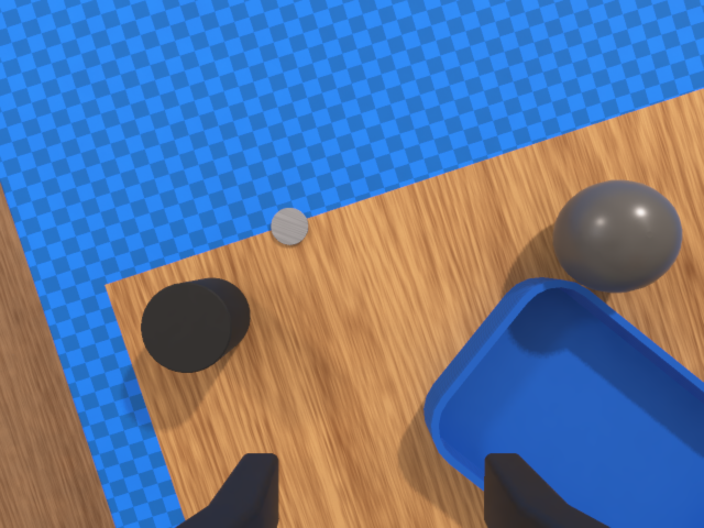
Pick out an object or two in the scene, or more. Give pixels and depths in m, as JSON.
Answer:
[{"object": "tray", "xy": [576, 407], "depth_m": 0.265}, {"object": "ball", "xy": [617, 235], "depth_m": 0.211}, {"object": "cylinder", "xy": [195, 323], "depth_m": 0.222}, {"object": "coin", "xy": [289, 226], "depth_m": 0.262}]

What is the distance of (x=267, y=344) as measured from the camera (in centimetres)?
26.6

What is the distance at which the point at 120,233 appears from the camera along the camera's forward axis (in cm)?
26.4

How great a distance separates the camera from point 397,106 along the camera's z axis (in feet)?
0.86

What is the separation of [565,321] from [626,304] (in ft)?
0.12

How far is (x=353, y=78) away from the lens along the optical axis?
0.26 metres

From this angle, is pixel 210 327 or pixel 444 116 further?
pixel 444 116

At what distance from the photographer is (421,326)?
0.27 m

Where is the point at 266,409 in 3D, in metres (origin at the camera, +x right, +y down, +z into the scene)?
(-0.049, 0.083, 0.267)

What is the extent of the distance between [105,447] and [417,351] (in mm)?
186

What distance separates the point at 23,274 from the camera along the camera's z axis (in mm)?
1024

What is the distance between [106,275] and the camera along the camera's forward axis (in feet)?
0.87

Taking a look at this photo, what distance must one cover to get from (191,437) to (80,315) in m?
0.09

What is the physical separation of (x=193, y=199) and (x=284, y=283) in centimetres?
7.0

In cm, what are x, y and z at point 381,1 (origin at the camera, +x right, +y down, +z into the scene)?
(1.6, -14.6, 26.2)

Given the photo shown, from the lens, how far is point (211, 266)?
0.27 m

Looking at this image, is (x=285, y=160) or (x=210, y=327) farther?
(x=285, y=160)
